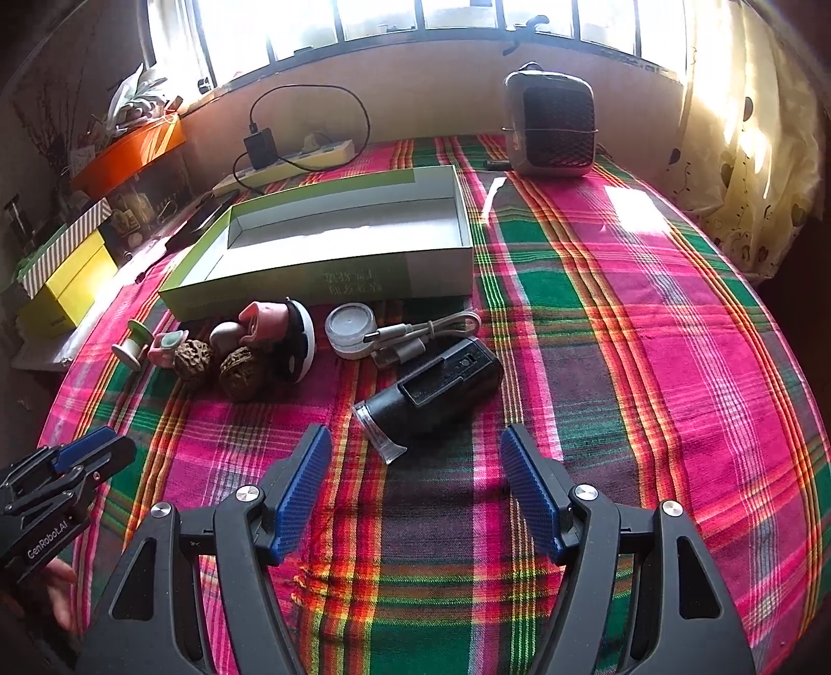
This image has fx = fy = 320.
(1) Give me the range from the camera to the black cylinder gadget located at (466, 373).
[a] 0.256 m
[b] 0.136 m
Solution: [b] 0.136 m
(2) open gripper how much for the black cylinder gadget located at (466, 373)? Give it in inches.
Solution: 1.0 in
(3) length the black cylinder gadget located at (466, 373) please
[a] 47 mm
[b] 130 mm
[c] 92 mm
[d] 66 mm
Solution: [d] 66 mm
